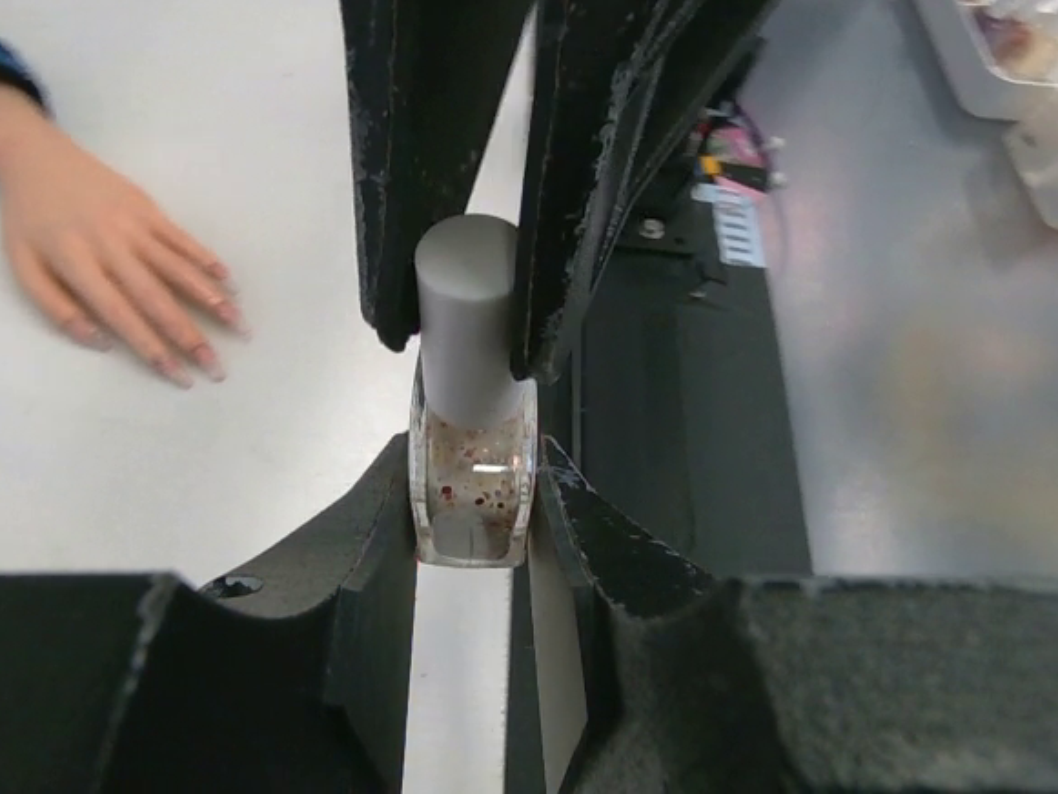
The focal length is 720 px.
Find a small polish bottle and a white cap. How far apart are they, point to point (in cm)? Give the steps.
Small polish bottle: at (472, 416), depth ≈ 11.3 cm
White cap: at (465, 261), depth ≈ 9.4 cm
Offset in the image plane ≈ 2.2 cm
Depth offset = 11.3 − 9.4 = 1.9 cm
Distance = √(offset in the image plane² + depth offset²) = √(2.2² + 1.9²) = 2.9 cm
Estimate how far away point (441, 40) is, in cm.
8.2
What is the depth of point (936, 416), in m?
0.452
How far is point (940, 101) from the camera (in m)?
0.600
